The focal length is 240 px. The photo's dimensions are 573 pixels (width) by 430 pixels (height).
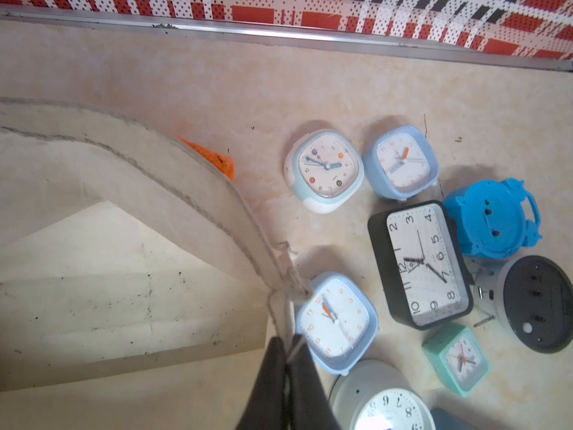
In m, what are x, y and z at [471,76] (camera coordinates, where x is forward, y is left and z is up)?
(0.430, -0.332, 0.233)

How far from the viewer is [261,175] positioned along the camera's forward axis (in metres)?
0.337

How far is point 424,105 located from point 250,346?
0.437 m

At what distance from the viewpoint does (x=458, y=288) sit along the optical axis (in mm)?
328

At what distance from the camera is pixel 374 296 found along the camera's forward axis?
337mm

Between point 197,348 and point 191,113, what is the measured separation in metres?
0.287

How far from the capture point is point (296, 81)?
36.9cm

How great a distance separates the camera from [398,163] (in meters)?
0.341

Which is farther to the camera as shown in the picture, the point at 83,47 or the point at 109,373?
the point at 83,47

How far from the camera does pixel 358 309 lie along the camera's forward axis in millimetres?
298

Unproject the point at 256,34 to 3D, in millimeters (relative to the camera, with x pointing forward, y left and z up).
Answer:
(387, 48, 274)

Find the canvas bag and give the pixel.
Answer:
(104, 242)

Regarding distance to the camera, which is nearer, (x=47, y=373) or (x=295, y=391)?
(x=295, y=391)

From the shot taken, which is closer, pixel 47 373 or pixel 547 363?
pixel 47 373

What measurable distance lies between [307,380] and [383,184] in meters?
0.306

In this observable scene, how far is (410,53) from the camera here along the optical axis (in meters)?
0.426

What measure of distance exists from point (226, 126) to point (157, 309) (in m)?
0.239

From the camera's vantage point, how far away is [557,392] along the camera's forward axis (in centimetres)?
36.3
